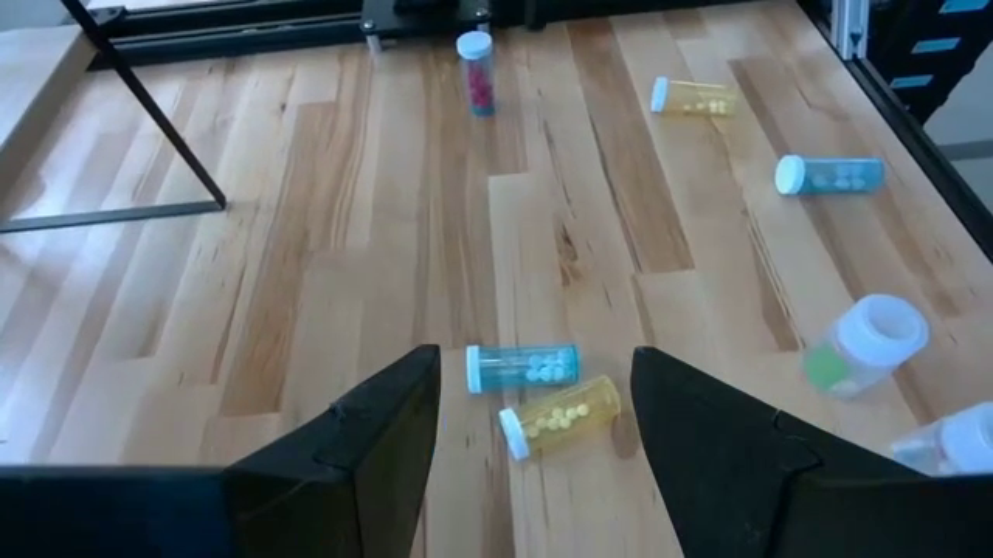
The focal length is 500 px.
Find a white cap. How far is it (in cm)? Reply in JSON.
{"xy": [885, 332], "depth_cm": 23.1}
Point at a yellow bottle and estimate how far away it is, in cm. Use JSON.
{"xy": [581, 408], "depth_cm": 27.4}
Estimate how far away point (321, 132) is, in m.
0.424
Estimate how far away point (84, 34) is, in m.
0.265
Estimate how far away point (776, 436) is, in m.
0.067
